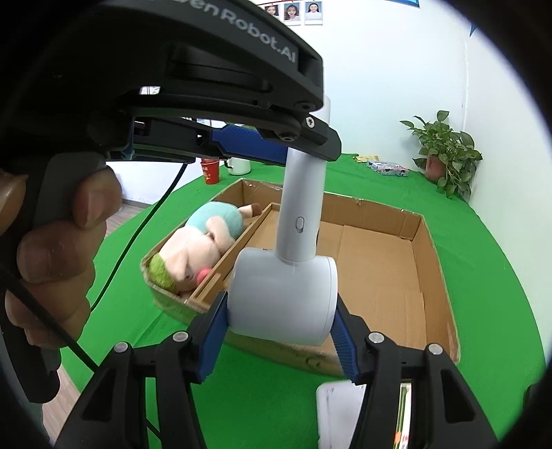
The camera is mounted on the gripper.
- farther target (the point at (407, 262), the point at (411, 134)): the point at (411, 134)
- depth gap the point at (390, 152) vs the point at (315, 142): 932 mm
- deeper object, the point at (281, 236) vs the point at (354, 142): the point at (354, 142)
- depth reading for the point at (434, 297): 243 mm
